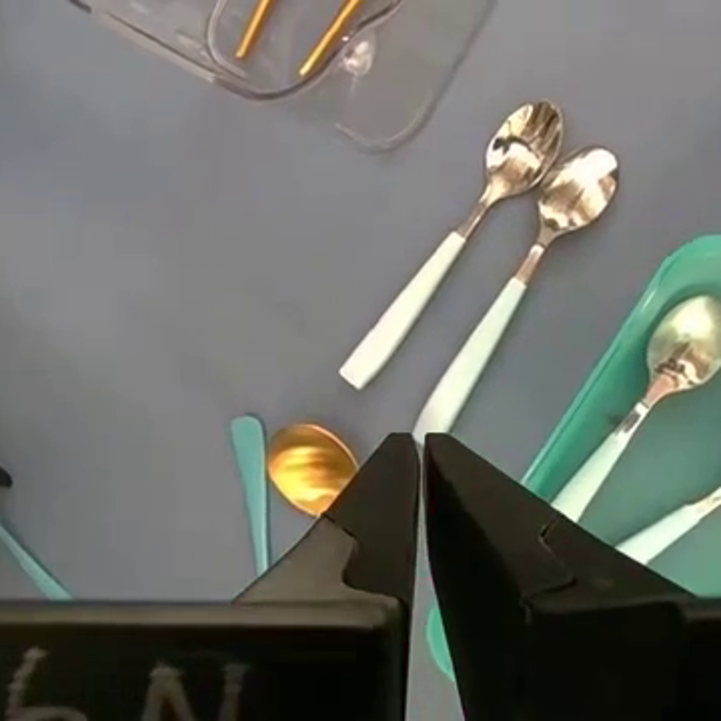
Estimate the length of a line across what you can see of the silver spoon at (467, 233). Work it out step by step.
Real span ~ 15.0 cm
Edges: (368, 382), (553, 105)
Apparent span = sqrt((553 - 368)**2 + (382 - 105)**2) = 333 px
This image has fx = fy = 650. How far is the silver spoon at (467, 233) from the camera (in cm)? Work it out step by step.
Distance from the camera = focal length * real span / apparent span = 650 * 15.0 / 333 = 29.3 cm
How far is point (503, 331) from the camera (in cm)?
29.6
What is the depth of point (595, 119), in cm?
28.6
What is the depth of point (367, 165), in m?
0.33
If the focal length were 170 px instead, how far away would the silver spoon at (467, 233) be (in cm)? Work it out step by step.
Distance from the camera = focal length * real span / apparent span = 170 * 15.0 / 333 = 7.7 cm
